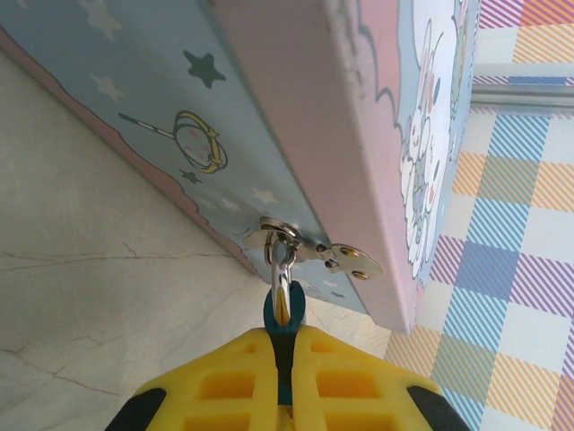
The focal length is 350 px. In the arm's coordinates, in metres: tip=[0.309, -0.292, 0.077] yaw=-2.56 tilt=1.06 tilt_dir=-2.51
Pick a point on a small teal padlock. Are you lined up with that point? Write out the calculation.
Small teal padlock: pixel (283, 325)
Spot straight below the gripper: (136, 289)
Gap right in the picture: about -0.002 m
Gap up in the picture: about 0.010 m, after correcting for the viewing angle (in raw pixels, the point is below the landing spot)
Picture right, in the arm's axes = (cos(yaw), sin(yaw)) = (cos(-2.56), sin(-2.56)) = (-0.836, -0.549)
Picture up, in the arm's axes = (-sin(yaw), cos(yaw)) = (0.549, -0.836)
Move = gap right * picture right + gap up * picture up = -0.002 * (-0.836, -0.549) + 0.010 * (0.549, -0.836) = (0.007, -0.007) m
Goal = tip + move = (0.309, -0.292) + (0.007, -0.007) = (0.316, -0.299) m
Distance to move = sqrt(0.007^2 + (-0.007)^2) = 0.010 m
Lined up (within 0.02 m)? 0.010 < 0.02, so yes
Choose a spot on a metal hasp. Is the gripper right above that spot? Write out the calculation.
Metal hasp: pixel (345, 259)
Spot straight below the gripper: (136, 289)
Gap right in the picture: about 0.014 m
Gap up in the picture: about 0.023 m
Picture right, in the arm's axes = (cos(yaw), sin(yaw)) = (cos(-2.56), sin(-2.56)) = (-0.836, -0.549)
Picture up, in the arm's axes = (-sin(yaw), cos(yaw)) = (0.549, -0.836)
Move = gap right * picture right + gap up * picture up = 0.014 * (-0.836, -0.549) + 0.023 * (0.549, -0.836) = (0.001, -0.027) m
Goal = tip + move = (0.309, -0.292) + (0.001, -0.027) = (0.310, -0.319) m
Distance to move = sqrt(0.001^2 + (-0.027)^2) = 0.027 m
Lined up (within 0.02 m)? 0.027 >= 0.02, so no
